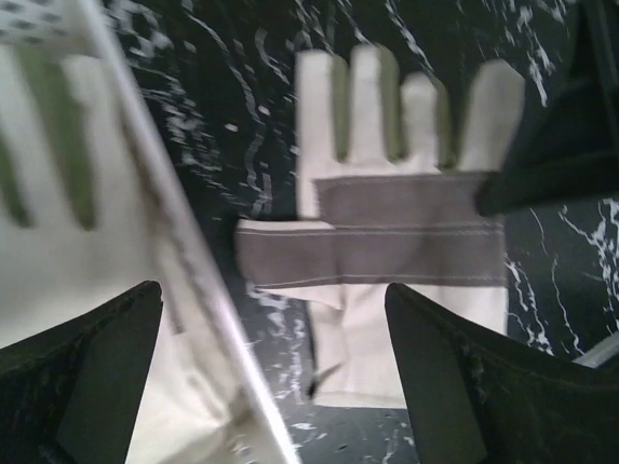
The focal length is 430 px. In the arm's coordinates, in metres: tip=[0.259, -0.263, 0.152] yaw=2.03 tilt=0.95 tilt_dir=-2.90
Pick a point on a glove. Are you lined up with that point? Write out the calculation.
Glove: pixel (385, 214)
Going straight down, the gripper lands at: (215, 277)
Offset right in the picture ≈ 0.117 m
Offset up in the picture ≈ 0.044 m
Picture right, in the arm's axes = (cos(yaw), sin(yaw)) = (cos(2.03), sin(2.03)) = (-0.443, 0.896)
Picture up, in the arm's axes = (-sin(yaw), cos(yaw)) = (-0.896, -0.443)
Move = offset right * picture right + offset up * picture up = 0.117 * (-0.443, 0.896) + 0.044 * (-0.896, -0.443) = (-0.091, 0.085) m
Goal = tip + move = (0.259, -0.263) + (-0.091, 0.085) = (0.168, -0.178) m
Distance to move = sqrt((-0.091)^2 + 0.085^2) = 0.125 m
Lined up (within 0.02 m)? 0.125 >= 0.02, so no
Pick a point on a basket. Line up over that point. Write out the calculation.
Basket: pixel (53, 13)
Going straight down, the gripper lands at: (215, 277)
Offset right in the picture ≈ -0.094 m
Offset up in the picture ≈ 0.141 m
Picture right, in the arm's axes = (cos(yaw), sin(yaw)) = (cos(2.03), sin(2.03)) = (-0.443, 0.896)
Picture up, in the arm's axes = (-sin(yaw), cos(yaw)) = (-0.896, -0.443)
Move = offset right * picture right + offset up * picture up = -0.094 * (-0.443, 0.896) + 0.141 * (-0.896, -0.443) = (-0.085, -0.147) m
Goal = tip + move = (0.259, -0.263) + (-0.085, -0.147) = (0.174, -0.410) m
Distance to move = sqrt((-0.085)^2 + (-0.147)^2) = 0.170 m
Lined up before moving (within 0.02 m)? 0.170 >= 0.02, so no
